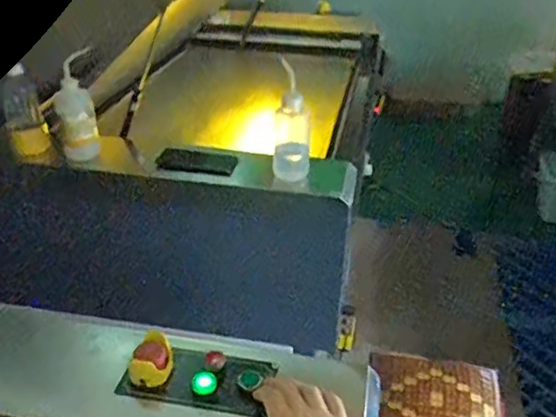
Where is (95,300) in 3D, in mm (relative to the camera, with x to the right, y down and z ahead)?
(-455, 229, 1484)

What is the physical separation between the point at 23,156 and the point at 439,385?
43.25 inches

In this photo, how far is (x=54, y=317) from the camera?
1512 millimetres

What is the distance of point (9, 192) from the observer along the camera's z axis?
136.4cm

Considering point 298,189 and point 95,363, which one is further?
point 95,363

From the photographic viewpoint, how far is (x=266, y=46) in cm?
242.4

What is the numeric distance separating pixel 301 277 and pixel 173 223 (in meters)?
0.31

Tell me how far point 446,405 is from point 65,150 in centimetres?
102.4

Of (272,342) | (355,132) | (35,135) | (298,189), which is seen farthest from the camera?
(355,132)

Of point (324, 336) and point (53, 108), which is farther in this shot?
point (324, 336)

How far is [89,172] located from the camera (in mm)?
1293

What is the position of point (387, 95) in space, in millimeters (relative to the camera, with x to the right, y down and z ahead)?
(476, -490, 2583)

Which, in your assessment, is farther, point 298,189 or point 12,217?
point 12,217

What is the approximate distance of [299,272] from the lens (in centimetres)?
132.3

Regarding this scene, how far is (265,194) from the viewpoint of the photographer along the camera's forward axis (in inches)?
46.81

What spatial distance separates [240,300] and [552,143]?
1.01 meters

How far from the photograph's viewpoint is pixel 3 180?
1.35m

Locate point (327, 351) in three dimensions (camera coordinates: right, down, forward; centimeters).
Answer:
(11.7, 34.3, 142.0)

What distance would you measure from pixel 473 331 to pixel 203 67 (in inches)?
49.83

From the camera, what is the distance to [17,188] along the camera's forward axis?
135.8cm

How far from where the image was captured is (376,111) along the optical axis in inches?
105.25

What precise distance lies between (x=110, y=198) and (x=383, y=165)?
5.978 ft

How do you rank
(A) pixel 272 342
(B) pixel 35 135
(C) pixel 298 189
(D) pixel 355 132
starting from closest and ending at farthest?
(C) pixel 298 189 < (B) pixel 35 135 < (A) pixel 272 342 < (D) pixel 355 132
